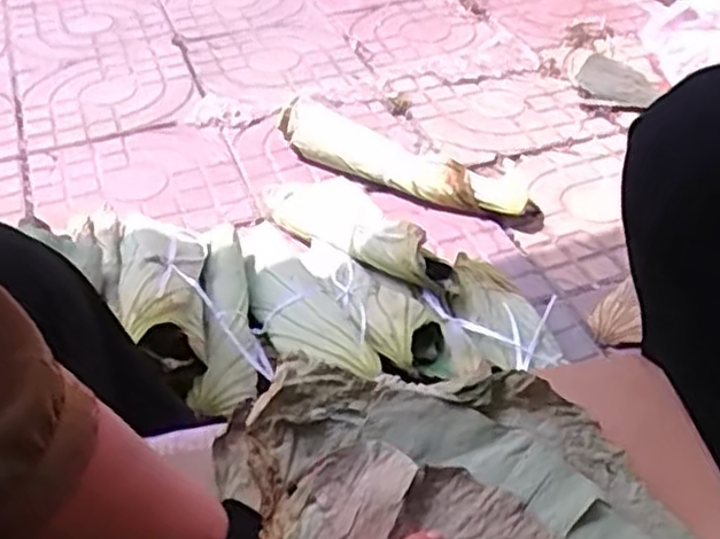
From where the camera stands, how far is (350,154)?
120.0cm

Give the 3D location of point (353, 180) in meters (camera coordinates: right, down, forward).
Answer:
(-0.009, -0.126, 1.151)

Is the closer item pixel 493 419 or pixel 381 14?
pixel 493 419

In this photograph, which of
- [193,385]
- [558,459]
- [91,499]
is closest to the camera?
[91,499]

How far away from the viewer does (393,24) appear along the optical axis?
1.584 metres

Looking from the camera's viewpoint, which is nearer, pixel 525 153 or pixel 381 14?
pixel 525 153

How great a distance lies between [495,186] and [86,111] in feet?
2.316

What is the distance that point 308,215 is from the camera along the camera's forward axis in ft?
3.573

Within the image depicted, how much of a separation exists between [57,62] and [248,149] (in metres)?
0.506

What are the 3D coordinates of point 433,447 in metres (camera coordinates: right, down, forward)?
(0.045, 0.108, 0.489)

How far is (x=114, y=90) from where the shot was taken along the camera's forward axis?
143.9cm

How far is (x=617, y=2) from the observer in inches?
60.52

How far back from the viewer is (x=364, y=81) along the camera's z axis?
140.9 centimetres

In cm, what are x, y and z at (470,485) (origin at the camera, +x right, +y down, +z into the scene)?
(6.5, 12.8, 47.5)

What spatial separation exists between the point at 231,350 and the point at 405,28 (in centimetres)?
98.4

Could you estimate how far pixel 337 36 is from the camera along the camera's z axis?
1.552m

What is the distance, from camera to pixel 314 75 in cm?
144.4

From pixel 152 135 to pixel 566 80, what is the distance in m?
0.685

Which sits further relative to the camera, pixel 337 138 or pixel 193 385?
pixel 337 138

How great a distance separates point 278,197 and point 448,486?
710 millimetres

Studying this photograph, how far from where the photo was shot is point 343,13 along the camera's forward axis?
62.81 inches

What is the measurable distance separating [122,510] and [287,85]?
1.159m

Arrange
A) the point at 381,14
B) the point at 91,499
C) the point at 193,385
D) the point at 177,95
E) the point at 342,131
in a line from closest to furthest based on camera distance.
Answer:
the point at 91,499 → the point at 193,385 → the point at 342,131 → the point at 177,95 → the point at 381,14
